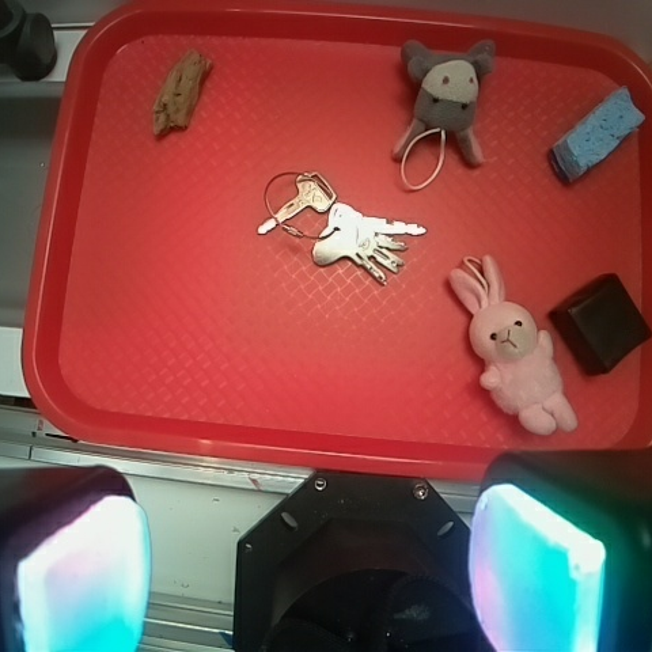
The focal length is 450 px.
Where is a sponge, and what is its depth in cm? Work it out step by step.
Location: (598, 135)
Edges: (582, 121), (610, 151)
Size in pixels = √((610 - 582)² + (151 - 121)²) = 41 px
True size ≈ 2.6 cm
Distance from the camera = focal length · true size / size in pixels = 450 · 2.6 / 41 = 28.5 cm
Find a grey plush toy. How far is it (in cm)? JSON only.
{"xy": [442, 91], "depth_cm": 26.2}
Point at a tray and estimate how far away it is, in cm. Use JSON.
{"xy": [209, 355], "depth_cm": 28.9}
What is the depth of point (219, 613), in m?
0.277
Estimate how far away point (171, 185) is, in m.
0.300
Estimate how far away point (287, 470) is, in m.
0.283
